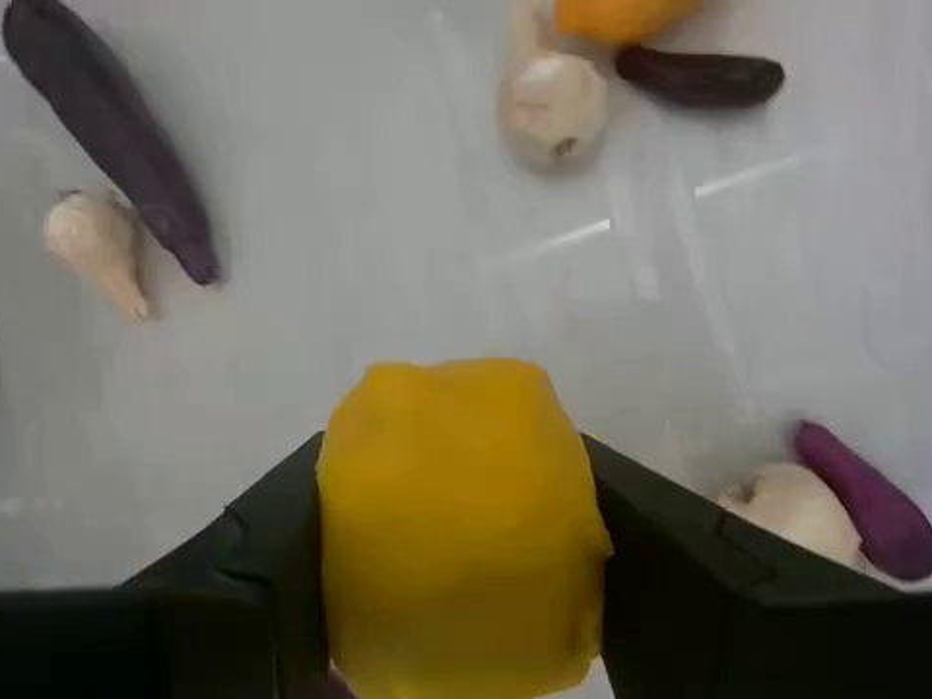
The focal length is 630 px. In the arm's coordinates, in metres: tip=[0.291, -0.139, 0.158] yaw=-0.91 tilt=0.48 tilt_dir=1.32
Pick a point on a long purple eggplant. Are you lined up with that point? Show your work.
Long purple eggplant: at (66, 61)
Where the gripper would land: (455, 461)
Error right in the image ≈ -0.209 m
Error up in the image ≈ 0.158 m
Image right, in the arm's axes = (cos(yaw), sin(yaw)) = (cos(-0.91), sin(-0.91)) = (0.614, -0.790)
Image up, in the arm's axes = (-sin(yaw), cos(yaw)) = (0.790, 0.614)
Move = error right × image right + error up × image up = -0.209 × (0.614, -0.790) + 0.158 × (0.790, 0.614) = (-0.004, 0.262) m
New position = tip + move = (0.291, -0.139) + (-0.004, 0.262) = (0.287, 0.123) m
Length of the move = √((-0.004)² + 0.262²) = 0.262 m
Lined up (within 0.02 m)? 0.262 ≥ 0.02, so no
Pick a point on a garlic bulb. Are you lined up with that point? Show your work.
Garlic bulb: at (92, 226)
Where the gripper would land: (455, 461)
Error right in the image ≈ -0.201 m
Error up in the image ≈ 0.082 m
Image right, in the arm's axes = (cos(yaw), sin(yaw)) = (cos(-0.91), sin(-0.91)) = (0.614, -0.790)
Image up, in the arm's axes = (-sin(yaw), cos(yaw)) = (0.790, 0.614)
Move = error right × image right + error up × image up = -0.201 × (0.614, -0.790) + 0.082 × (0.790, 0.614) = (-0.059, 0.209) m
New position = tip + move = (0.291, -0.139) + (-0.059, 0.209) = (0.232, 0.070) m
Length of the move = √((-0.059)² + 0.209²) = 0.217 m
Lined up (within 0.02 m)? 0.217 ≥ 0.02, so no
